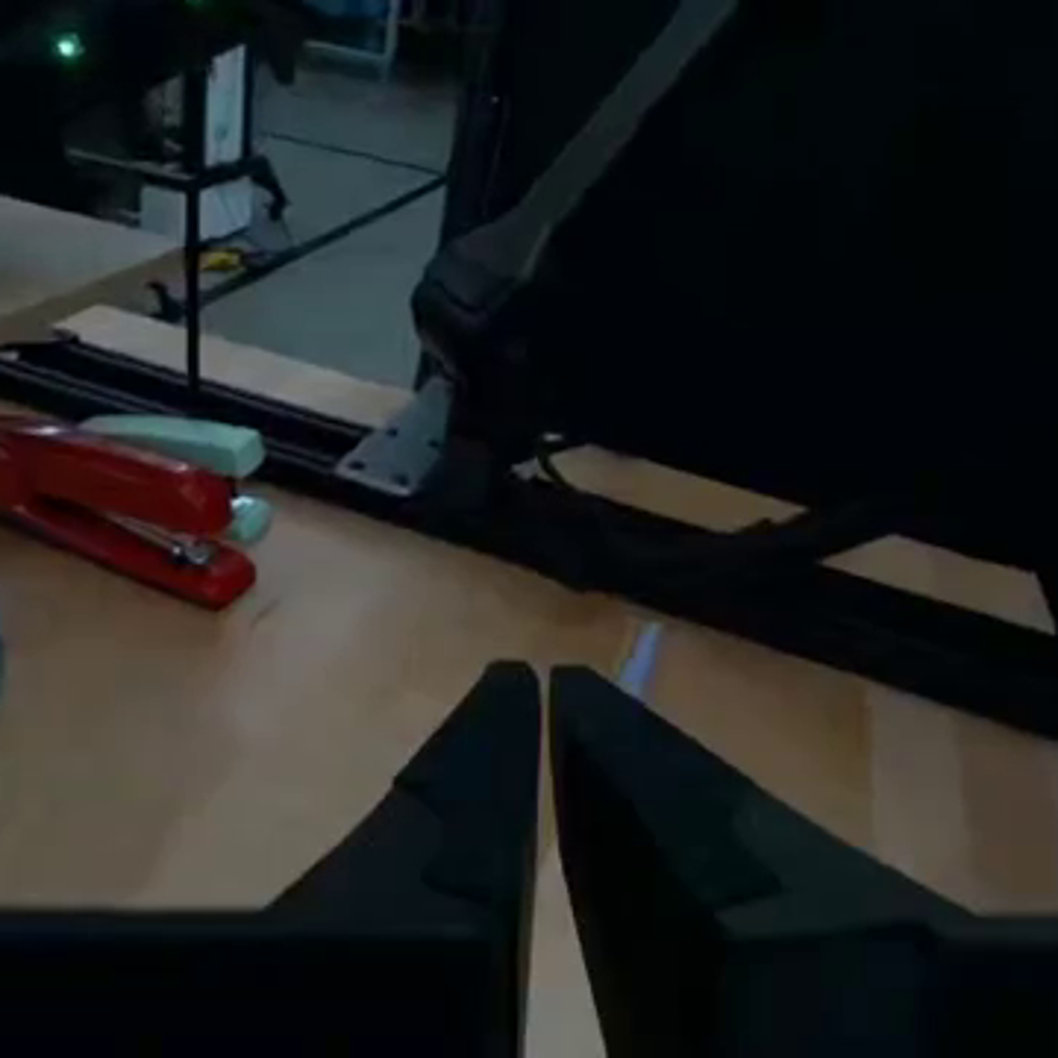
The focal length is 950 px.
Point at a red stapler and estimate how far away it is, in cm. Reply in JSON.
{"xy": [95, 495], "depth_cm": 49.1}
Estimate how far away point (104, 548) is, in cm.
49.6
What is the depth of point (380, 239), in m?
3.764
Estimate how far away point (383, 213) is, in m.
3.896
